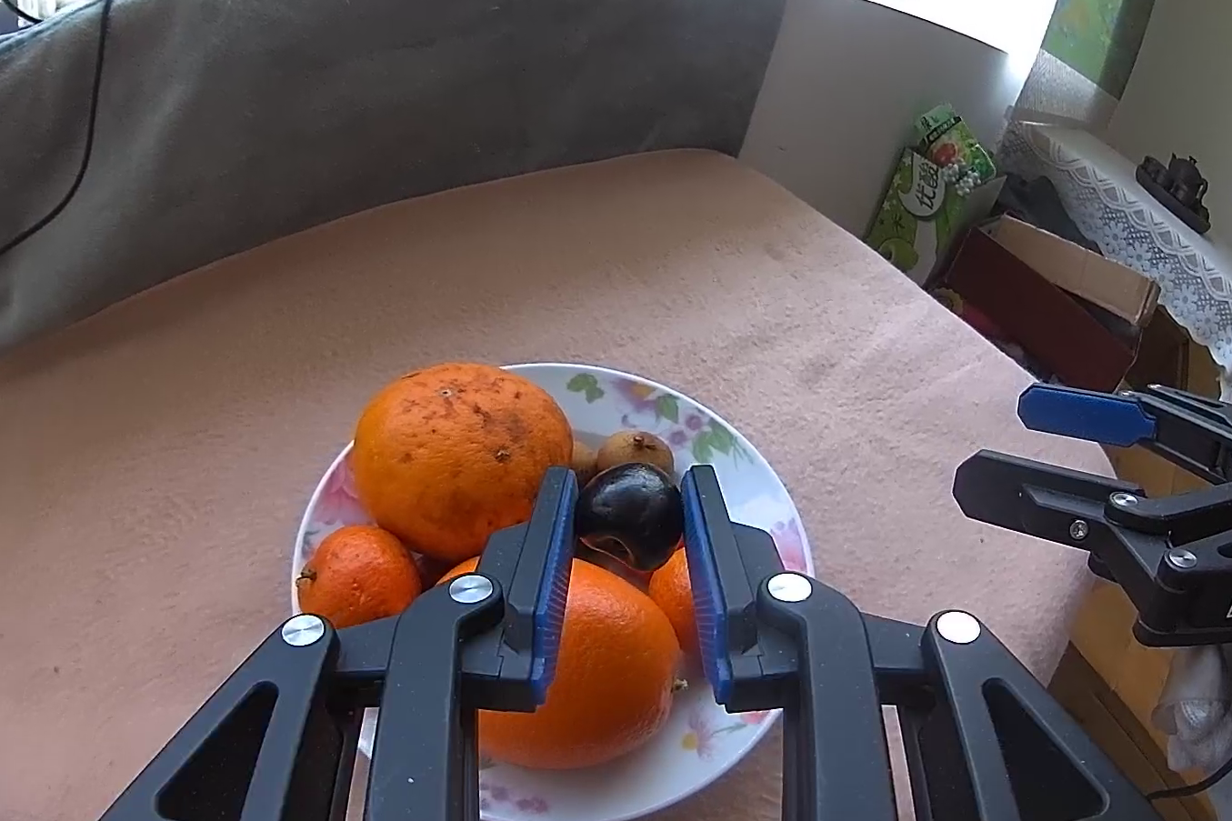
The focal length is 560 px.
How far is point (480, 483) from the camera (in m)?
0.15
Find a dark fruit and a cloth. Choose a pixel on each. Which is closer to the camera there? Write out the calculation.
Dark fruit: at (627, 515), depth: about 10.7 cm
Cloth: at (187, 491), depth: about 18.6 cm
Depths: 10.7 < 18.6
Closer to the camera: dark fruit
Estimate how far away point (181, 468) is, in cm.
19.2
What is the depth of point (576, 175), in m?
0.41
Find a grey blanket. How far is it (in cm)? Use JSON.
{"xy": [299, 85], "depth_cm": 23.9}
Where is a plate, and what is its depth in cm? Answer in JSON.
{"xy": [602, 401], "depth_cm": 23.3}
